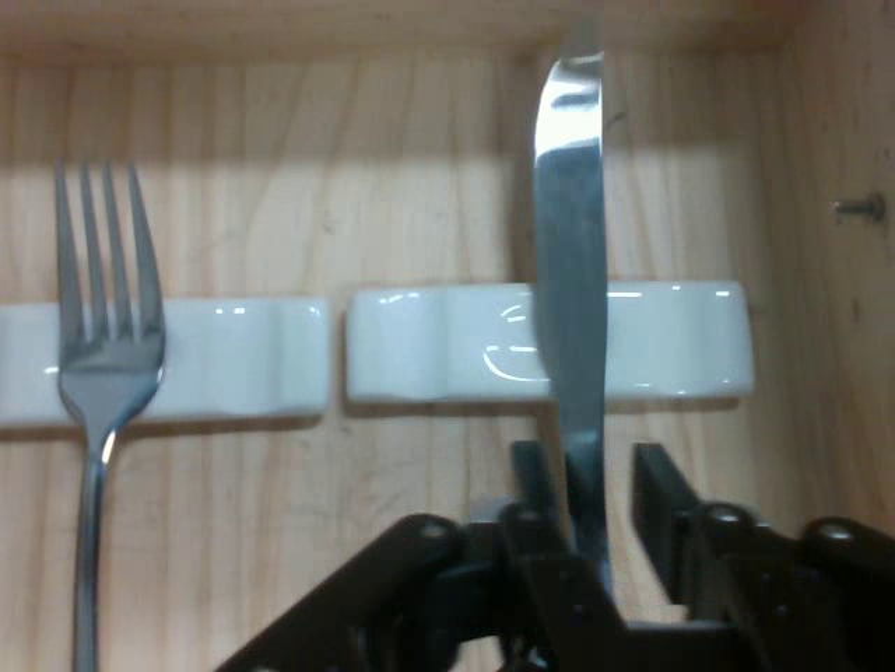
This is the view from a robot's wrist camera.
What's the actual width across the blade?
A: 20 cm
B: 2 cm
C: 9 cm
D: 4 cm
B
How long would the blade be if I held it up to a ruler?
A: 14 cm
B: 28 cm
A
